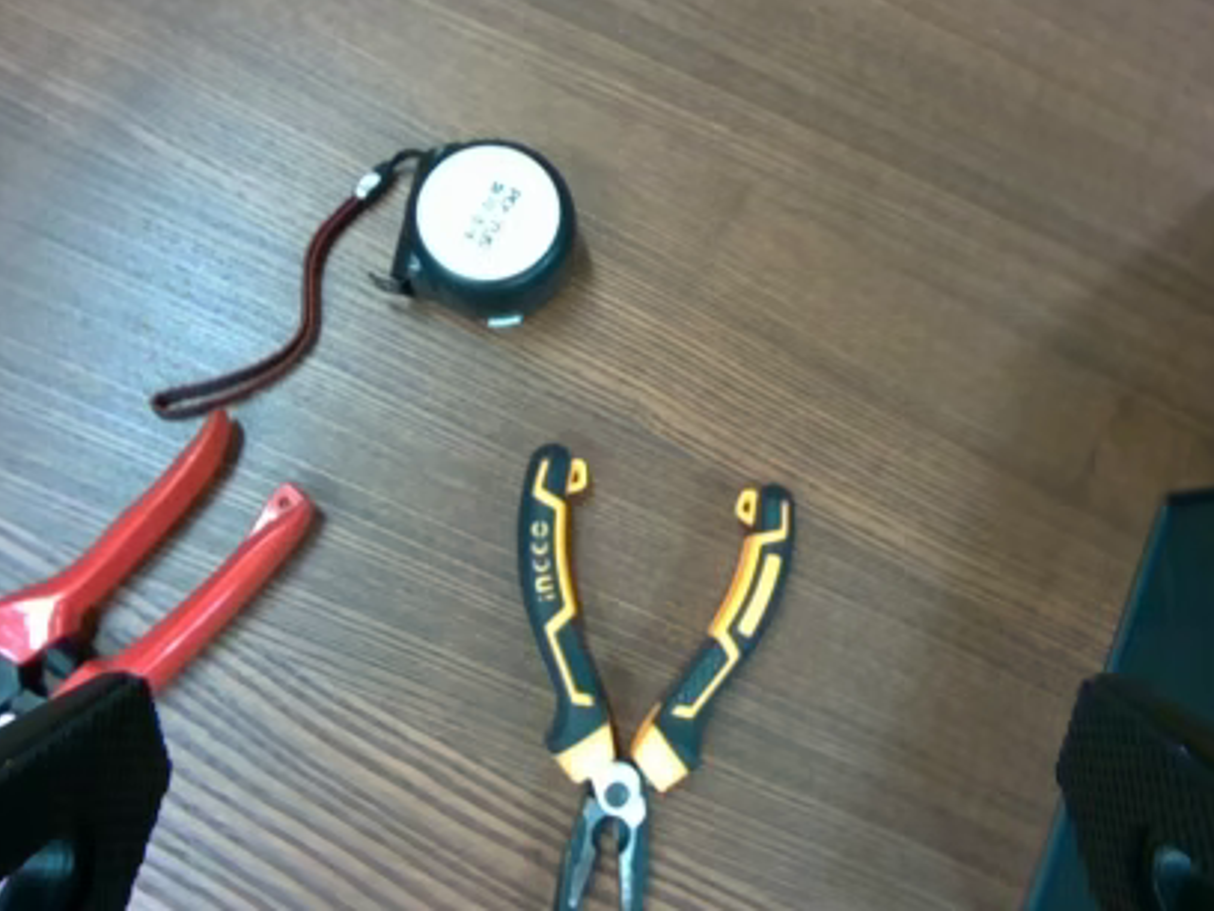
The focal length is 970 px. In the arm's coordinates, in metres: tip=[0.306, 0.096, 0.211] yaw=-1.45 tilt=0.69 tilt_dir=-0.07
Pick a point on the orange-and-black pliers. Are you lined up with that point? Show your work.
Orange-and-black pliers: pixel (581, 745)
Where the gripper would land if lowered vertically: (507, 629)
Gap right in the picture: about 0.022 m
Gap up in the picture: about -0.034 m
Picture right, in the arm's axes = (cos(yaw), sin(yaw)) = (cos(-1.45), sin(-1.45)) = (0.121, -0.993)
Picture up, in the arm's axes = (-sin(yaw), cos(yaw)) = (0.993, 0.121)
Move = gap right * picture right + gap up * picture up = 0.022 * (0.121, -0.993) + (-0.034) * (0.993, 0.121) = (-0.031, -0.026) m
Goal = tip + move = (0.306, 0.096) + (-0.031, -0.026) = (0.275, 0.070) m
Distance to move = sqrt((-0.031)^2 + (-0.026)^2) = 0.040 m
Lined up (within 0.02 m)? 0.040 >= 0.02, so no
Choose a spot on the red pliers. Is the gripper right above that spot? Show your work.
Red pliers: pixel (28, 659)
Where the gripper would land if lowered vertically: (507, 629)
Gap right in the picture: about -0.138 m
Gap up in the picture: about -0.009 m
Picture right, in the arm's axes = (cos(yaw), sin(yaw)) = (cos(-1.45), sin(-1.45)) = (0.121, -0.993)
Picture up, in the arm's axes = (-sin(yaw), cos(yaw)) = (0.993, 0.121)
Move = gap right * picture right + gap up * picture up = -0.138 * (0.121, -0.993) + (-0.009) * (0.993, 0.121) = (-0.026, 0.136) m
Goal = tip + move = (0.306, 0.096) + (-0.026, 0.136) = (0.280, 0.232) m
Distance to move = sqrt((-0.026)^2 + 0.136^2) = 0.138 m
Lined up (within 0.02 m)? 0.138 >= 0.02, so no
